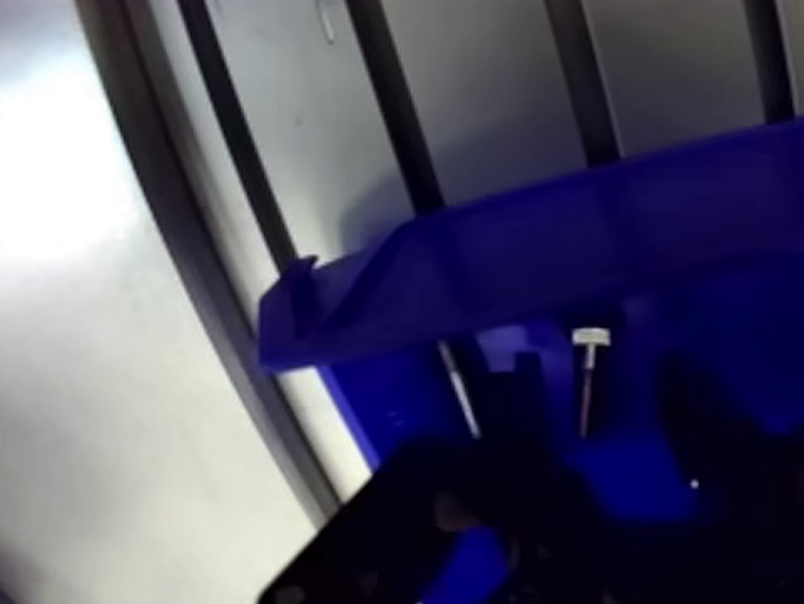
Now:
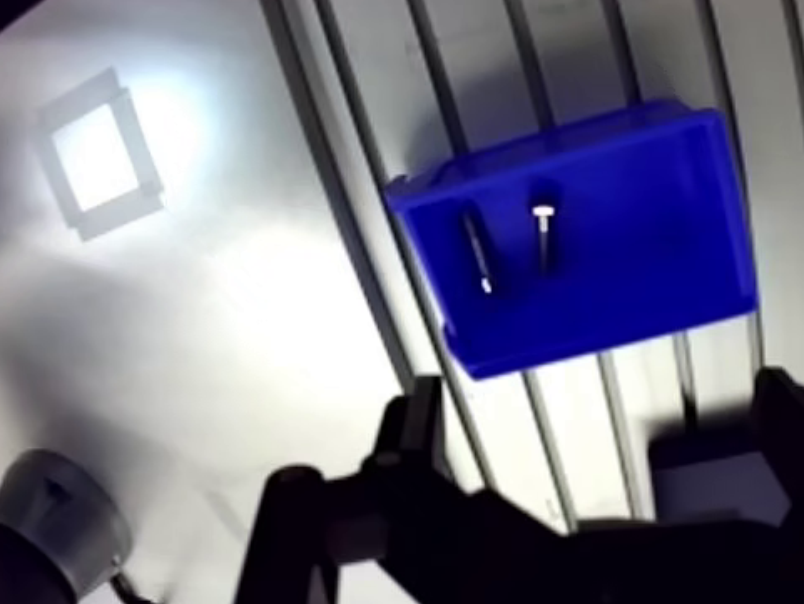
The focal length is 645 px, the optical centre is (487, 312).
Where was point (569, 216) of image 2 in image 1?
[638, 338]
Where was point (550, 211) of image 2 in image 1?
[603, 337]
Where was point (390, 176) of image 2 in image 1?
[301, 253]
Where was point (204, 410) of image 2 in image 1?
[93, 554]
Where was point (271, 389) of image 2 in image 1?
[168, 547]
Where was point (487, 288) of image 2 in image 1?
hidden
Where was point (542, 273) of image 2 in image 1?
[582, 435]
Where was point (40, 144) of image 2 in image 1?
out of view
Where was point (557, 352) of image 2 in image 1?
out of view
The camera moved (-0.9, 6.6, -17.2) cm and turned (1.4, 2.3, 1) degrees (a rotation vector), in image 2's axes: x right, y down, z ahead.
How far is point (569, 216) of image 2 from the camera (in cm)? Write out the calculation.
Same point in image 1: (638, 338)
Lens distortion: small
With the camera's turn undone = (638, 338) rotated by (-1.4, -2.3, -1) degrees = (612, 351)
Parallax in y = 351 - 216 = 135 px
Pixels from centre = 351 - 312 = 39 px
Depth = (focal length * move down - pixels from centre * move ahead) / parallax = (645 * 6.6 - 39 * (-17.2)) / 135 = (4257 - (-670.8)) / 135 = 4927.8 / 135 = 36.5 cm
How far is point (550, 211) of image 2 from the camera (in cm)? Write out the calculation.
Same point in image 1: (603, 337)
Lens distortion: small
With the camera's turn undone = (603, 337) rotated by (-1.4, -2.3, -1) degrees = (577, 351)
Parallax in y = 351 - 211 = 140 px
Pixels from centre = 351 - 312 = 39 px
Depth = (focal length * move down - pixels from centre * move ahead) / parallax = (645 * 6.6 - 39 * (-17.2)) / 140 = (4257 - (-670.8)) / 140 = 4927.8 / 140 = 35.2 cm
